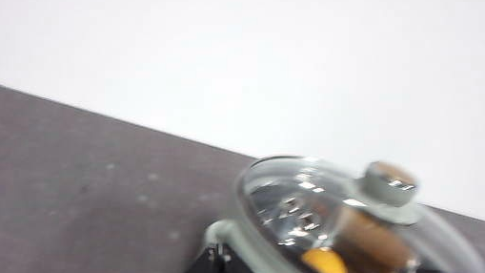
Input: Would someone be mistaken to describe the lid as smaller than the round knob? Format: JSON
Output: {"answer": "yes"}
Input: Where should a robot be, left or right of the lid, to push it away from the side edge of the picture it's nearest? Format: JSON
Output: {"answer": "right"}
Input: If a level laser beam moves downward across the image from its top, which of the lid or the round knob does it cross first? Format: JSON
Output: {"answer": "the round knob"}
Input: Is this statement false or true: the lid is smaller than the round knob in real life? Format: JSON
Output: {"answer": "false"}
